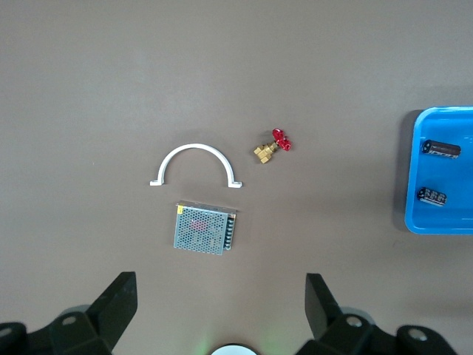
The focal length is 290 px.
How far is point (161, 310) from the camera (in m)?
0.707
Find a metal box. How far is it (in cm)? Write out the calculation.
Position in the image: (204, 225)
Edge pixels: (176, 223), (232, 233)
Size in pixels = √((232 − 176)² + (233 − 223)²) = 57 px
Physical size ≈ 12.4 cm
Depth = focal length × physical size / size in pixels = 290 × 12.4 / 57 = 63.1 cm
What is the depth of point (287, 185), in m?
0.630
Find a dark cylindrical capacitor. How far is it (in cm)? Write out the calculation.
Position in the image: (434, 197)
Edge pixels: (417, 192), (445, 201)
Size in pixels = √((445 − 417)² + (201 − 192)²) = 29 px
Physical size ≈ 6.0 cm
Depth = focal length × physical size / size in pixels = 290 × 6.0 / 29 = 60.0 cm
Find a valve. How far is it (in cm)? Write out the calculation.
Position in the image: (264, 151)
Edge pixels: (258, 157), (285, 136)
Size in pixels = √((285 − 258)² + (157 − 136)²) = 34 px
Physical size ≈ 7.0 cm
Depth = focal length × physical size / size in pixels = 290 × 7.0 / 34 = 59.7 cm
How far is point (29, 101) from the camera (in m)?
0.626
